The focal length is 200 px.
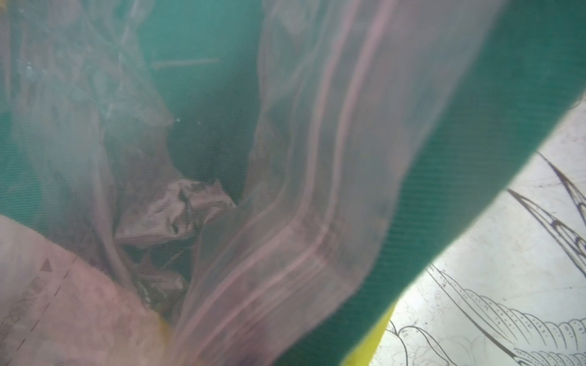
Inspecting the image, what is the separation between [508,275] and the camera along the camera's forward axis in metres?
0.115

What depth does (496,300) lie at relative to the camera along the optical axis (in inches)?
4.59

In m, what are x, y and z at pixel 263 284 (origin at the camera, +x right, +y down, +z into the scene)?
(-0.006, 0.028, 0.059)

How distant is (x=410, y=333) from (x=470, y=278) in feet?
0.157

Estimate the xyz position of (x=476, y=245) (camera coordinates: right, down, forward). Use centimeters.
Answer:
(11.2, 3.6, 11.8)

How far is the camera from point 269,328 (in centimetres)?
6.9

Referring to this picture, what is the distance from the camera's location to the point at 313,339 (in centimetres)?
6.3

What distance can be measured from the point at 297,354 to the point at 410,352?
0.376 ft

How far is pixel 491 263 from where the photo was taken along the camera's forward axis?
0.117 metres

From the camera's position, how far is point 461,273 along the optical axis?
0.396ft

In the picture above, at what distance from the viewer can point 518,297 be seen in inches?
4.49

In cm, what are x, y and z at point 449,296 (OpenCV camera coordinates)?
(9.9, 6.5, 12.2)

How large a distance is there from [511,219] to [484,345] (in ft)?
0.229

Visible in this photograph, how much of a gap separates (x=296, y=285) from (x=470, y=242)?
0.123m

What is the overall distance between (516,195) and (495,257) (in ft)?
0.112

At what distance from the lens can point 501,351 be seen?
4.59 inches

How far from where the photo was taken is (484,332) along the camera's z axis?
11.8 centimetres
